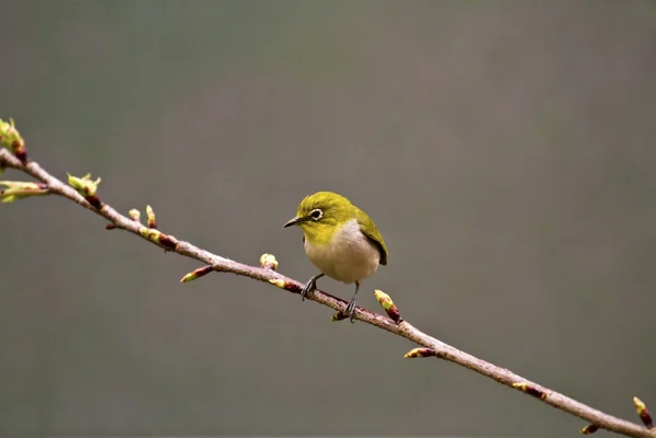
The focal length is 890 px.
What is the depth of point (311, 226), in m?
0.485
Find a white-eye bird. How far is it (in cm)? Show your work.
Location: (339, 241)
Endpoints: (314, 194), (352, 321)
Span in pixels = √((352 - 314)² + (321 - 194)²) = 133 px
Physical span ≈ 7.2 cm
Distance = focal length · physical span / span in pixels = 890 · 7.2 / 133 = 48.2 cm
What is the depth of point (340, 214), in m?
0.493
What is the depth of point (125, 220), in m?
0.410
